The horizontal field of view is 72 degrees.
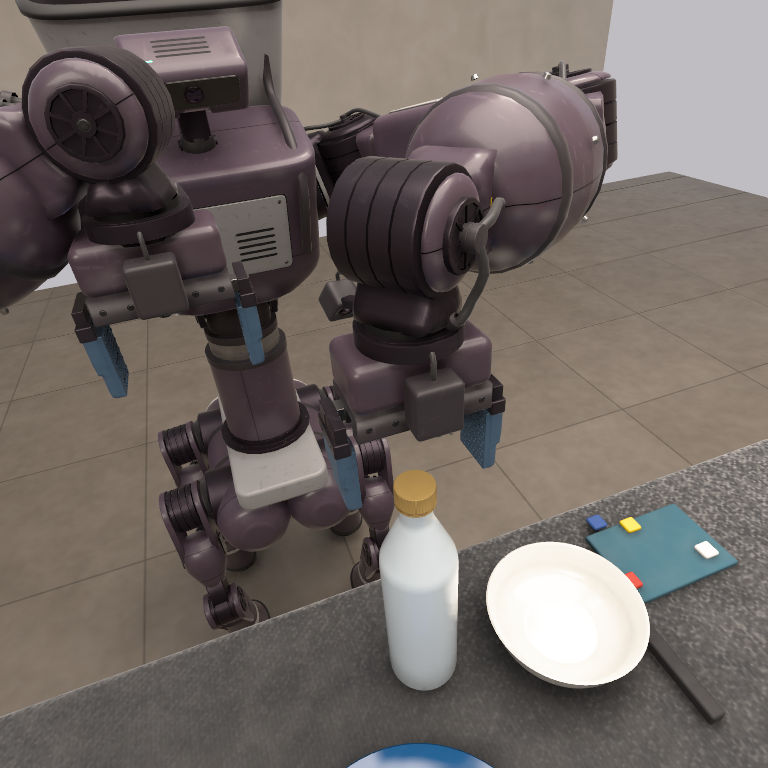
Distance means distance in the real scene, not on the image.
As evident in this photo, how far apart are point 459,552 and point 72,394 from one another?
236.1cm

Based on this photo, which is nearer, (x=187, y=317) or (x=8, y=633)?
(x=8, y=633)

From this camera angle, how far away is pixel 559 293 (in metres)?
2.960

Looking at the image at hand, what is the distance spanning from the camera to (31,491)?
6.380 feet

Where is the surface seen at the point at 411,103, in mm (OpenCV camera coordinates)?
(252, -2575, 4878)

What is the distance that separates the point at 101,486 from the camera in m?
1.941

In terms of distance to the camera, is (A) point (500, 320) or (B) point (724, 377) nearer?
(B) point (724, 377)

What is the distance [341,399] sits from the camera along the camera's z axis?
13.71 inches

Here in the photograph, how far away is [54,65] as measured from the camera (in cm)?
28.1

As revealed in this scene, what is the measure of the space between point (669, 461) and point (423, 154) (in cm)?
185.6

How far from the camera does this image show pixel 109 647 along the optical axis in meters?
1.427

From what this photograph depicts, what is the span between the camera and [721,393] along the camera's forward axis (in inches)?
84.11

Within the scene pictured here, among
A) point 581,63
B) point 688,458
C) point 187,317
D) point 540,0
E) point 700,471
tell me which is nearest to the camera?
point 700,471

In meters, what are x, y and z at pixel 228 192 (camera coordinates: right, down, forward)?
(-0.213, -0.263, 0.729)

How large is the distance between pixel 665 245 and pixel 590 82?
339.8cm

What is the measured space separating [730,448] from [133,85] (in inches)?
83.80

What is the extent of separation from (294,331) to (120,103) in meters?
2.542

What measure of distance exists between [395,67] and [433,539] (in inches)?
202.53

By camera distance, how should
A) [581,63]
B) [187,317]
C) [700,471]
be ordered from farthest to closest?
1. [581,63]
2. [187,317]
3. [700,471]

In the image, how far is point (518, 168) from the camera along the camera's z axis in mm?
311

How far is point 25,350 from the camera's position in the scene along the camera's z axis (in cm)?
284.1

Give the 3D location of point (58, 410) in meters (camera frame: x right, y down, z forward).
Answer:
(-1.445, 0.118, 2.359)

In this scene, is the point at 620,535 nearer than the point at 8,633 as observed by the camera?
Yes
